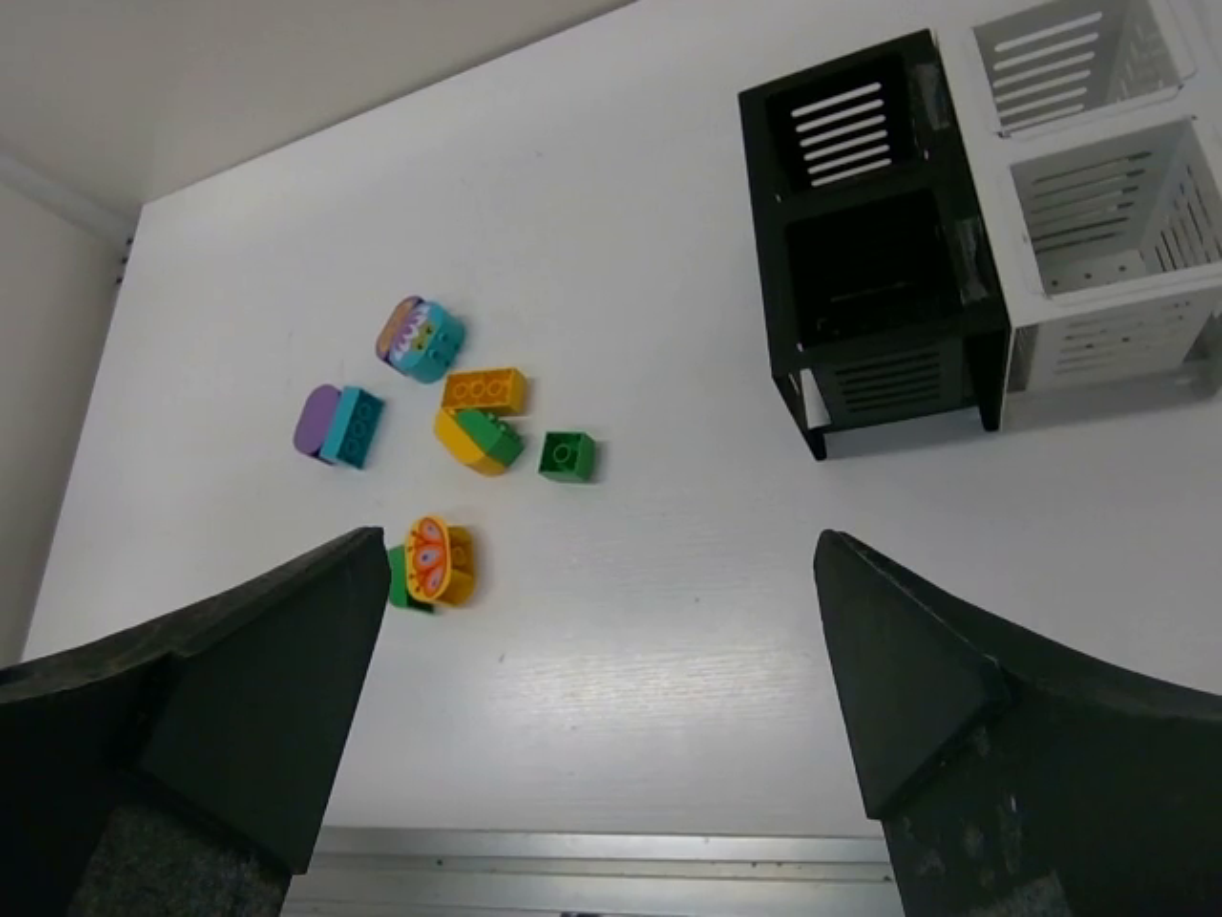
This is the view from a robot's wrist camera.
[INFO] the black slatted bin at column 884, row 306 measured width: 0.106 m.
[INFO] the green brick at column 566, row 459_width: 0.039 m.
[INFO] length estimate for the black slatted bin at column 884, row 306: 0.206 m.
